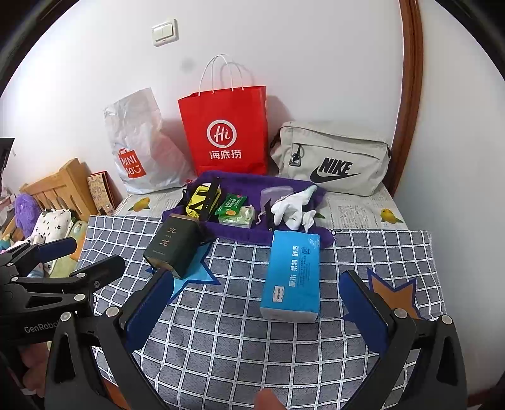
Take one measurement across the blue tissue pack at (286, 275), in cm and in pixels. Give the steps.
Real span ~ 8.5 cm
Endpoints: (266, 273), (319, 279)
Apparent span = sqrt((319 - 266)**2 + (279 - 273)**2) = 53 px
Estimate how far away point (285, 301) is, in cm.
26.2
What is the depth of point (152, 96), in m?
0.413
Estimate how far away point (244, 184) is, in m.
0.563
